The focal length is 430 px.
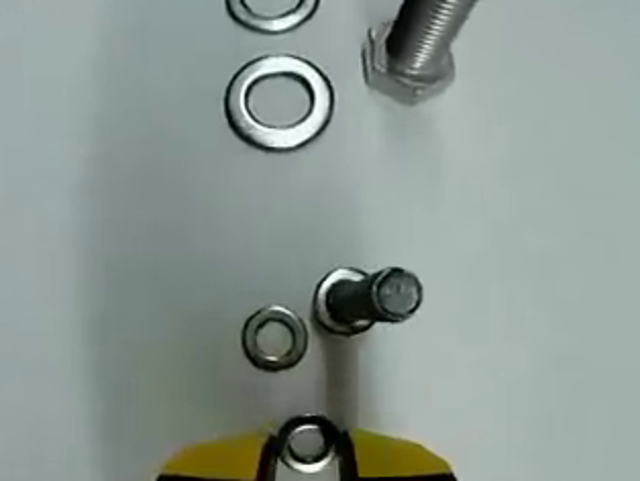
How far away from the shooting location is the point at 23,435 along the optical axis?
0.112 meters

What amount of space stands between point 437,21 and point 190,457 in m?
0.129

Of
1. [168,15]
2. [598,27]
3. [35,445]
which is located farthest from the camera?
[598,27]

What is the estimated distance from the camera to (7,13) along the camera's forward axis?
5.45 inches

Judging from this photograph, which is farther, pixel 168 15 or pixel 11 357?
pixel 168 15

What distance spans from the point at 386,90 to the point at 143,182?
8.7 cm

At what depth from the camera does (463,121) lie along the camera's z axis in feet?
0.475

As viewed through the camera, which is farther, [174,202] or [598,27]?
[598,27]

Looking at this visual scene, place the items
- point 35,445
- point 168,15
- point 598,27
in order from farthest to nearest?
point 598,27 > point 168,15 > point 35,445

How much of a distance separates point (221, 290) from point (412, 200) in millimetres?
67

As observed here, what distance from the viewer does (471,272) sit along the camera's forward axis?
0.136 metres

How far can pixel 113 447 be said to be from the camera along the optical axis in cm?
11.5

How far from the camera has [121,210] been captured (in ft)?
0.422

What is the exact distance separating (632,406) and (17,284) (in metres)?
0.241

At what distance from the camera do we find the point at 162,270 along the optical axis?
127 mm

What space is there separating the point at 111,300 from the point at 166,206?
0.115 ft

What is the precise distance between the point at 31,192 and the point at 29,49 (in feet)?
0.218

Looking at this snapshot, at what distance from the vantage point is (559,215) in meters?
0.143

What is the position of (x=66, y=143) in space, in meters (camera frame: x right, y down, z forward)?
(-0.089, -0.035, 0.131)

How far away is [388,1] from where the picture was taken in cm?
15.2

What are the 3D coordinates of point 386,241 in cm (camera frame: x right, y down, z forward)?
(2.1, 0.0, 13.5)

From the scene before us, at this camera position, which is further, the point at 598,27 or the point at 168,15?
the point at 598,27

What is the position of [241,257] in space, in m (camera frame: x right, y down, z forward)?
(-0.024, 0.005, 0.130)
